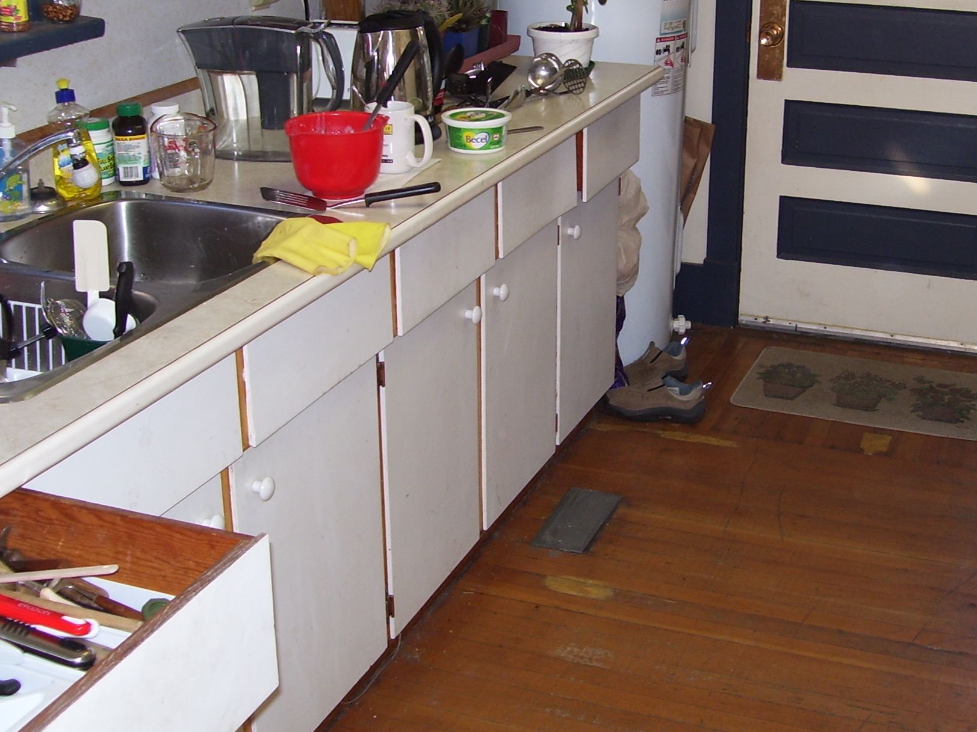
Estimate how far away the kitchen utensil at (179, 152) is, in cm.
253.2
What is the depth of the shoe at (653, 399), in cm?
378.9
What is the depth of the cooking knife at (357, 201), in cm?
248.6
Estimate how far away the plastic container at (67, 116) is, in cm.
249.2
